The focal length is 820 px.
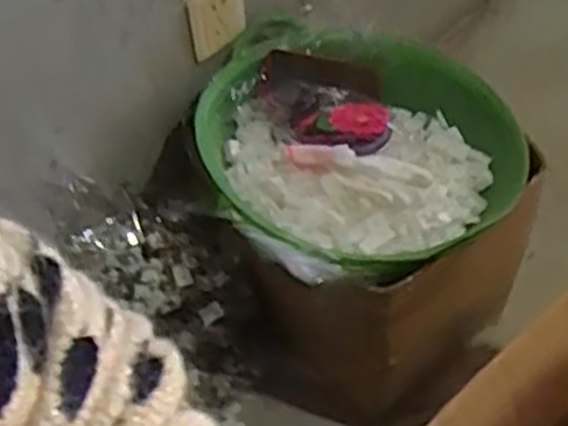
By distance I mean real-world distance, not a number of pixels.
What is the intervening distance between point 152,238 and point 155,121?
152 mm

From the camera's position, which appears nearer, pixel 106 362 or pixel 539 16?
pixel 106 362

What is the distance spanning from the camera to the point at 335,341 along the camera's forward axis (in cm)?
106.8

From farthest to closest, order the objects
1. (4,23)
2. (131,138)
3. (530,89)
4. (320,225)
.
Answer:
(530,89)
(131,138)
(320,225)
(4,23)

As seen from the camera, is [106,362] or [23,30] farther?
[23,30]

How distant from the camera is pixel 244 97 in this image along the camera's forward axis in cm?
102.5

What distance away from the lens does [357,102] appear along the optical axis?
40.51 inches

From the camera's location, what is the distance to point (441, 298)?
908mm

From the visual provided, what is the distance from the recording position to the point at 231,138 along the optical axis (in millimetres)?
999

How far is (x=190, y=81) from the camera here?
1021mm

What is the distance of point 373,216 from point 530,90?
2.565 ft

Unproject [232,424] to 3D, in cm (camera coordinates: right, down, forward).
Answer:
(-6.9, 28.3, 110.0)

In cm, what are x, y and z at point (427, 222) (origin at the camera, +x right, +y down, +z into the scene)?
(16.3, 1.1, 92.5)

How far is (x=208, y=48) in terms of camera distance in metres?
1.002

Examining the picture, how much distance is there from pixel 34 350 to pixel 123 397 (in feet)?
0.155

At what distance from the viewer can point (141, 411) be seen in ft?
0.988

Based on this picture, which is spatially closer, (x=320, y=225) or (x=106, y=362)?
(x=106, y=362)

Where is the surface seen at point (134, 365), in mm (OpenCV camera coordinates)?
(-56, 57, 309)

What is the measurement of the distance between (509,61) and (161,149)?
31.88 inches

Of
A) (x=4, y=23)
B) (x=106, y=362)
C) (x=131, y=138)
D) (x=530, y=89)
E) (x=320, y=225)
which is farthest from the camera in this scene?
(x=530, y=89)

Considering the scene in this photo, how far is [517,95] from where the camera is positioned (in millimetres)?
1566

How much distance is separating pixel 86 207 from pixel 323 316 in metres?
0.326

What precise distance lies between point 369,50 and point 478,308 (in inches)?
14.22
